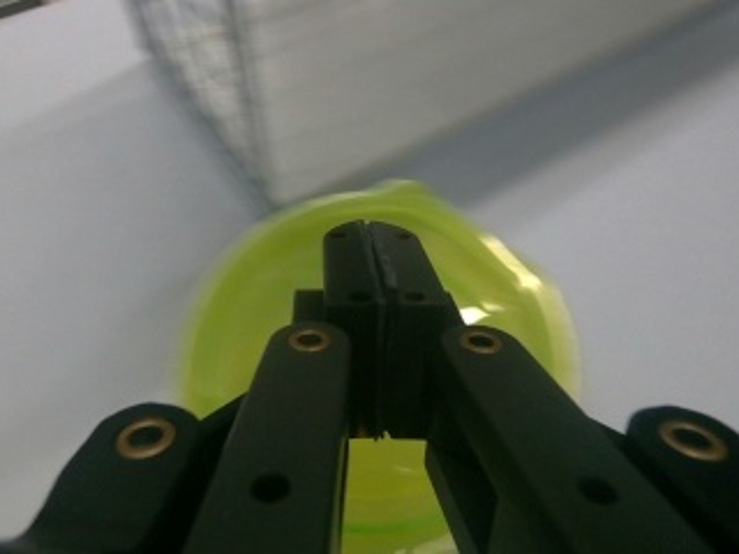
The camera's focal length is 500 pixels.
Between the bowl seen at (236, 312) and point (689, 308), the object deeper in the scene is point (689, 308).
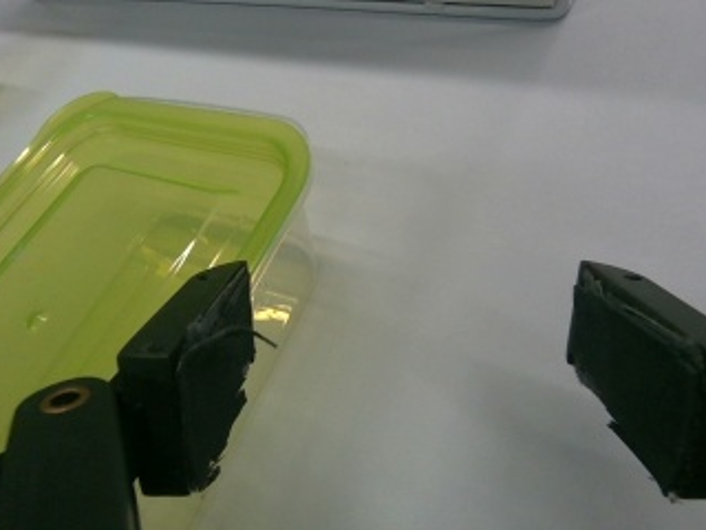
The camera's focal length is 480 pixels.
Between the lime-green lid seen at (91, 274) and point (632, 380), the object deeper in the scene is the lime-green lid seen at (91, 274).
